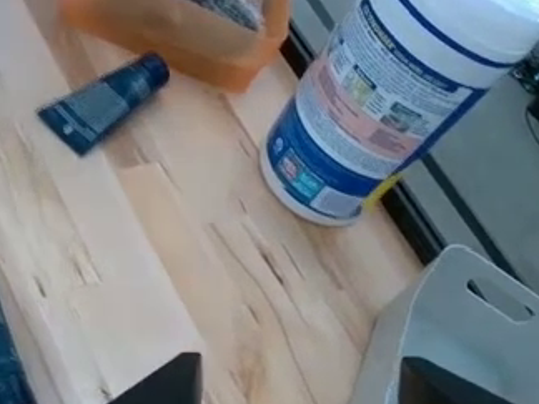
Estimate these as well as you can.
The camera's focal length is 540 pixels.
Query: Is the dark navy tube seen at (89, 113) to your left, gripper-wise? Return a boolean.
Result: true
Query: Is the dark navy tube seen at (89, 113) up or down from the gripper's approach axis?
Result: up
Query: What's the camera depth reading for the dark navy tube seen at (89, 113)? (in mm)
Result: 393mm
